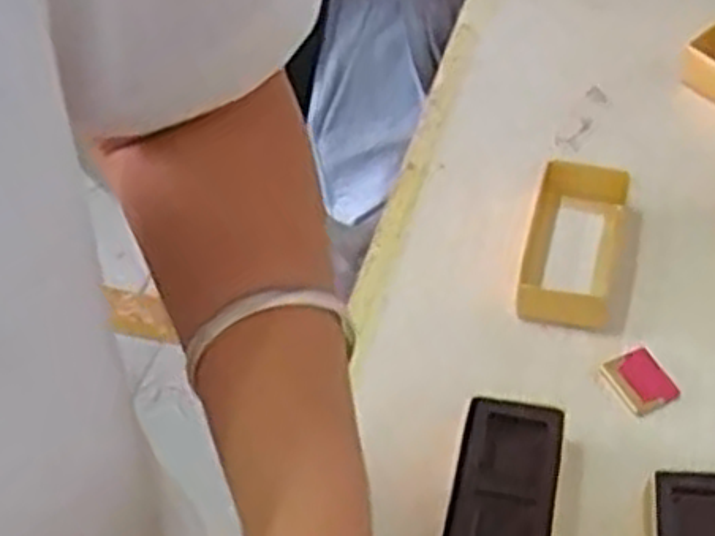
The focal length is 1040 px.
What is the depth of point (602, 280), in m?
0.660
